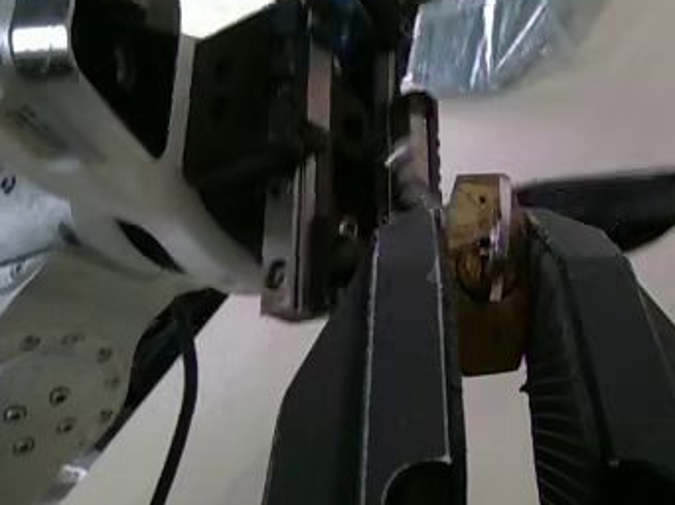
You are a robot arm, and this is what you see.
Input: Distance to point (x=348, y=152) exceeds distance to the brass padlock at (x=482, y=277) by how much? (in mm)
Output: 67mm.
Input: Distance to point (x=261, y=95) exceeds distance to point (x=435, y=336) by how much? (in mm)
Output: 79mm.
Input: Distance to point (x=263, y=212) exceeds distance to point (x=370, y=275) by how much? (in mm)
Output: 80mm.
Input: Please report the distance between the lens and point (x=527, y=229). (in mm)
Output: 94mm.
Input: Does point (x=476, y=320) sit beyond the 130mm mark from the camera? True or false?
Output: False.
